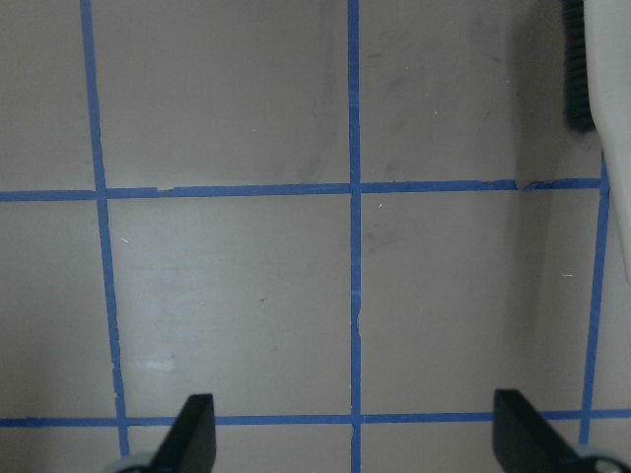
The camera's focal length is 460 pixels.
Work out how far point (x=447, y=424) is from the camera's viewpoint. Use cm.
Depth: 47.5 centimetres.
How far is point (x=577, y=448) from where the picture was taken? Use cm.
Approximately 47.8 centimetres.
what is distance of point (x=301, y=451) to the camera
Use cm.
Its depth is about 48.1 centimetres.
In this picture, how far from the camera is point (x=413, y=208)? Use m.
0.437 metres from the camera.
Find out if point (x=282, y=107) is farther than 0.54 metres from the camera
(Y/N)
N.
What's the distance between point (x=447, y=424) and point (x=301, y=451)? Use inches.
I'd say 6.1 inches.
